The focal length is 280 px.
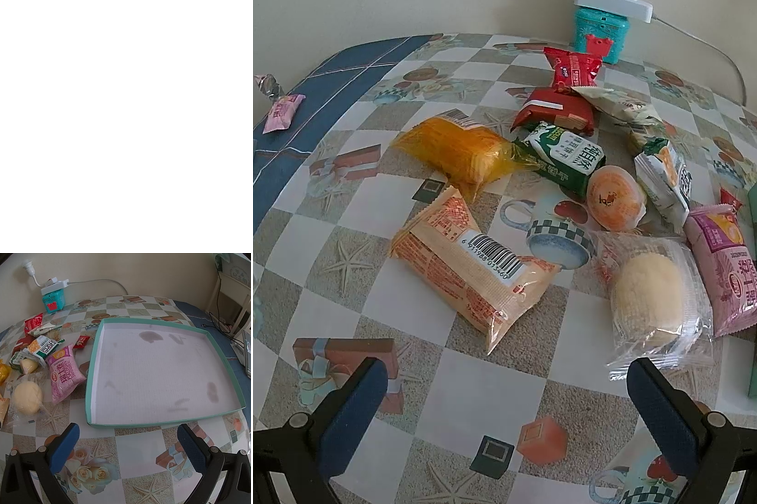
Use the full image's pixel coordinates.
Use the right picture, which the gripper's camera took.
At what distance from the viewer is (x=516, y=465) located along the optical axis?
131mm

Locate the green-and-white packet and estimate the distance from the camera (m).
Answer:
(564,158), 0.207 m

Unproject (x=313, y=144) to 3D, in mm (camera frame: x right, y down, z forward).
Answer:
(-239, -141, 276)

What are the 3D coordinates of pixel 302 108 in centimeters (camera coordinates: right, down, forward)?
(-33.7, -25.2, 33.6)

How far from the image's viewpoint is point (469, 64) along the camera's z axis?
13.56 inches

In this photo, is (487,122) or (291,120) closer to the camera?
(487,122)

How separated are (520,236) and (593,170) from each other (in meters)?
0.079

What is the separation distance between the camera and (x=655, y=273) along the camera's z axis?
0.475 ft

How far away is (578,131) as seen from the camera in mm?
250

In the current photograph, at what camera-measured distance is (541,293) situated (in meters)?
0.166

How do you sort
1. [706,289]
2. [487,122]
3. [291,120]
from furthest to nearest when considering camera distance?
[291,120] → [487,122] → [706,289]

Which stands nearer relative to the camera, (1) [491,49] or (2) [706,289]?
(2) [706,289]

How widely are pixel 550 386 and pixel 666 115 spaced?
34.4 cm

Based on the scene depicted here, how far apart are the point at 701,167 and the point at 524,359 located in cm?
27.1

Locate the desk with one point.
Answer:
(443, 389)

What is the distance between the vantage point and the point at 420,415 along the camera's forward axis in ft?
0.478

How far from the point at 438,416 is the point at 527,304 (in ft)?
0.288

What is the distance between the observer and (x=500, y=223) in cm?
21.0

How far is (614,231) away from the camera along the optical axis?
19.8 cm
